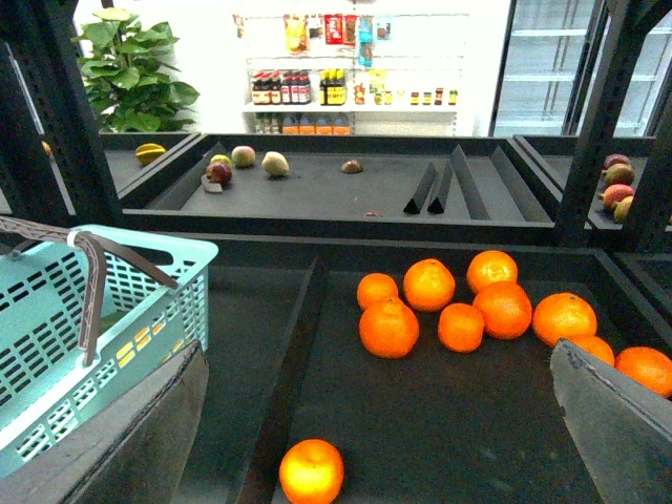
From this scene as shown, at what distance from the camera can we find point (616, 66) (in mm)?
694

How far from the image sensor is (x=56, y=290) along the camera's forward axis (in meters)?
0.670

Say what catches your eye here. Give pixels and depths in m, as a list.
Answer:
- oranges [462, 309]: 0.689 m

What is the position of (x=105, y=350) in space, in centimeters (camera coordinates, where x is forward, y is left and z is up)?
(43.5, 24.2, -9.8)

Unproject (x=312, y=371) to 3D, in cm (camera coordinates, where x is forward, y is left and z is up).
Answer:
(67.3, 3.9, -18.4)

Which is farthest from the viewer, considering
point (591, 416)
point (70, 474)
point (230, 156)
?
point (230, 156)

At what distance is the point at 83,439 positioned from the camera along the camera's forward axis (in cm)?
6.8

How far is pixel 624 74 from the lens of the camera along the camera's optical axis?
69.9 cm

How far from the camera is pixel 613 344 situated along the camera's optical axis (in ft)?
2.284

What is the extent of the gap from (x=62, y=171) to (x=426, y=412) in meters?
0.848

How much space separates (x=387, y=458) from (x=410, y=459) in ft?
0.093

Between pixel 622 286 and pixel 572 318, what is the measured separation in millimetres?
170

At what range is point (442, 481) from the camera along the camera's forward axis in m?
0.513

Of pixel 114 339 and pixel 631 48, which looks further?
pixel 631 48

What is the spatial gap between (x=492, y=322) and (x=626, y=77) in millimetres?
475

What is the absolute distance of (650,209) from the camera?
0.802 m

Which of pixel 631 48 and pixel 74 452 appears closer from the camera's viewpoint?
pixel 74 452

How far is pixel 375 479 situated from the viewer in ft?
1.699
